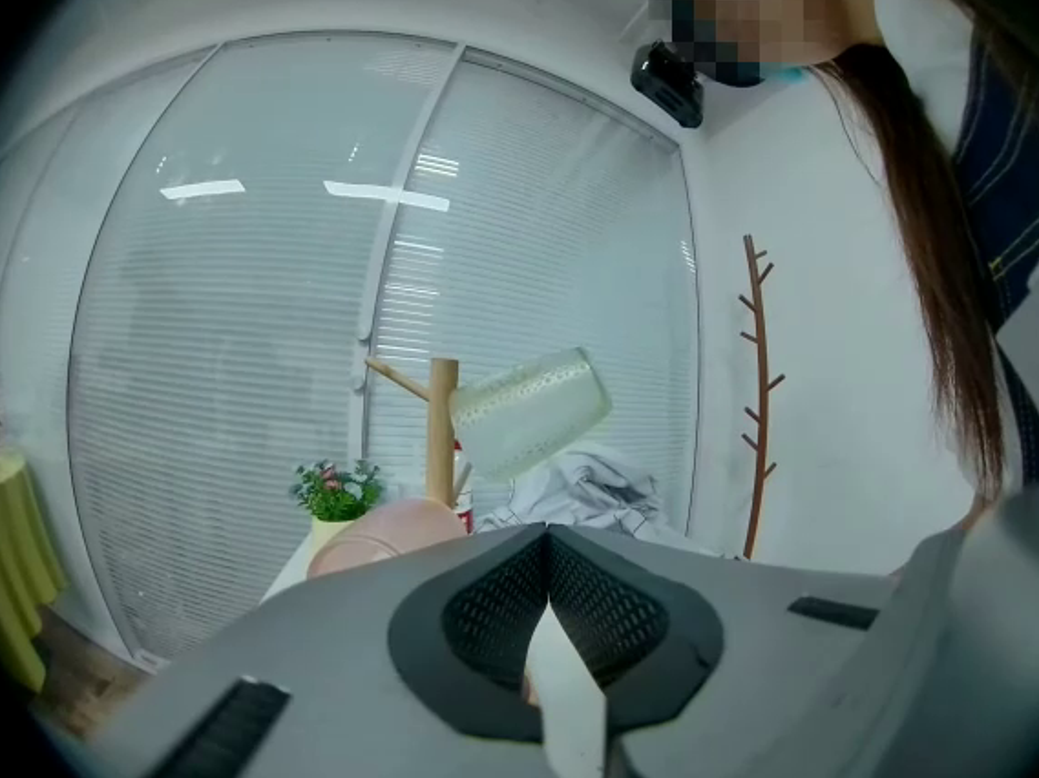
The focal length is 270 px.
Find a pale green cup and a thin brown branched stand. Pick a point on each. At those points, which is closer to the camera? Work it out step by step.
Pale green cup: at (528, 408), depth ≈ 17.0 cm
Thin brown branched stand: at (764, 389), depth ≈ 81.3 cm
Depths: 17.0 < 81.3
Answer: pale green cup
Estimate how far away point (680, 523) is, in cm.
93.0
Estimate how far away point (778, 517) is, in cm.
81.3
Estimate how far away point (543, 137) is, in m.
0.741
